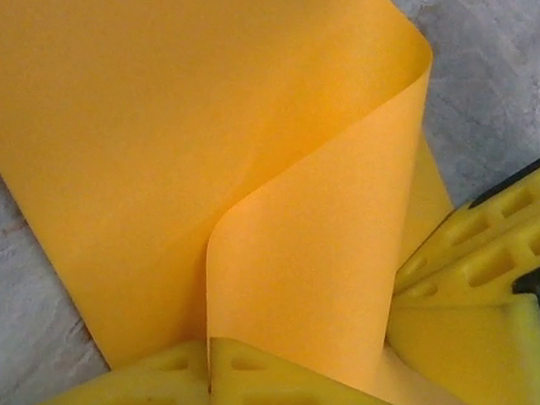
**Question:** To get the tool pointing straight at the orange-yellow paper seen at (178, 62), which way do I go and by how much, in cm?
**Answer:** Left: 0.6 cm and up: 5.2 cm.

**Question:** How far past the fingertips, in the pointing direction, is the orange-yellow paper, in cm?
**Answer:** Approximately 2.2 cm.

